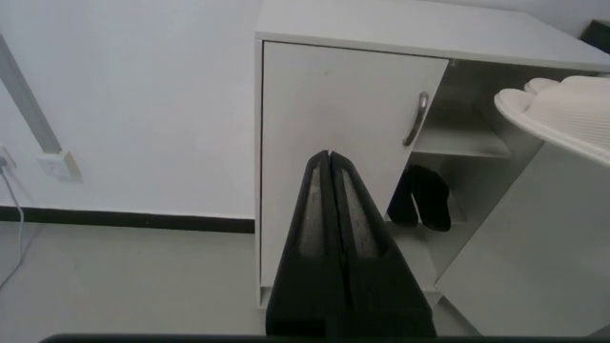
How far is the shelf at x=462, y=142 from me, looking through this camera? [inches] Just the number.

20.9

Need depth of the black slippers at x=425, y=198 from the camera. [inches] Just the number.

26.2

Tell me if point x=285, y=151 is farther away than point x=534, y=258. True or false?

false

Would you say point x=231, y=294 sits under 10 inches away from the camera? True or false?

false

Looking at this photo, would you say point x=510, y=183 is nearer to the camera than point x=269, y=86? True or false?

false

Check whether the distance from the camera to point x=56, y=19 is below 10 inches. True or false?

false

